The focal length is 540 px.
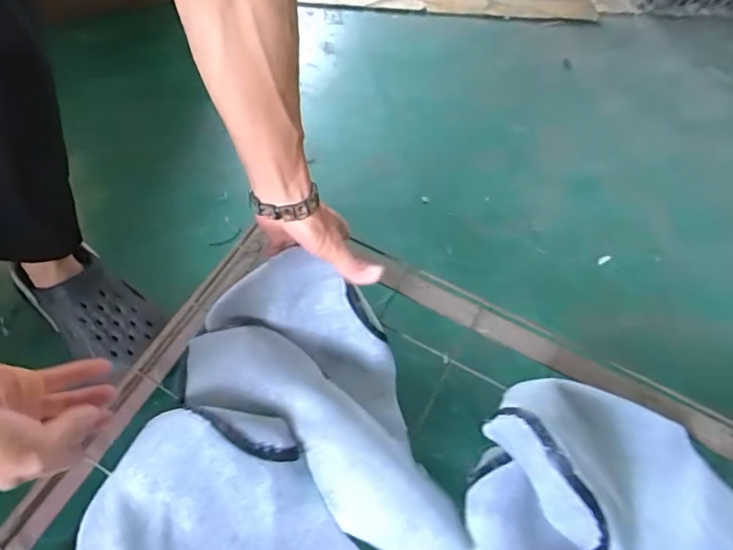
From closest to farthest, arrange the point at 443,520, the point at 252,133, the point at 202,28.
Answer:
the point at 202,28 < the point at 252,133 < the point at 443,520

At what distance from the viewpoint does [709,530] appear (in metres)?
0.600

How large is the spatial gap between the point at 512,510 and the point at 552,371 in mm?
185

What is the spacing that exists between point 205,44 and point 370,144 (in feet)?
2.514

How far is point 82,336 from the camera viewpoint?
2.045 ft

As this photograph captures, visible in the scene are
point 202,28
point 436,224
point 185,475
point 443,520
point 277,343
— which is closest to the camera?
point 202,28

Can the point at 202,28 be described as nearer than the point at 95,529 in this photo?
Yes

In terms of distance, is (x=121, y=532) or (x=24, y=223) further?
(x=24, y=223)

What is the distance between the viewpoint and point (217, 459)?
0.465 metres

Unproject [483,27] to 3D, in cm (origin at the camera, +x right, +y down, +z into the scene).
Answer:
(28.1, -62.1, 143.7)

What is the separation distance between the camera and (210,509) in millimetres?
473

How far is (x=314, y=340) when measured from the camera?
0.590m

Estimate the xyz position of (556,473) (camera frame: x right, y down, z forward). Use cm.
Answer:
(16.4, 17.7, 51.4)

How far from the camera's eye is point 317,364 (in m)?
0.584

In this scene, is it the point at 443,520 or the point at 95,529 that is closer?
the point at 95,529

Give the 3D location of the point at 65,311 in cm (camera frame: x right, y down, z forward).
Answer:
(-37.7, 4.5, 62.0)

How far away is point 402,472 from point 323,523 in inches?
3.56

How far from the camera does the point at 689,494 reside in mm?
621

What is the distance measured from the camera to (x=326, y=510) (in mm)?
516

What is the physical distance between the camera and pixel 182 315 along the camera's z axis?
594 millimetres

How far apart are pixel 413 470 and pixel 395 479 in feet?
0.099

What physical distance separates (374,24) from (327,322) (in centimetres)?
94.1

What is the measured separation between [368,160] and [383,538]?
0.740 metres
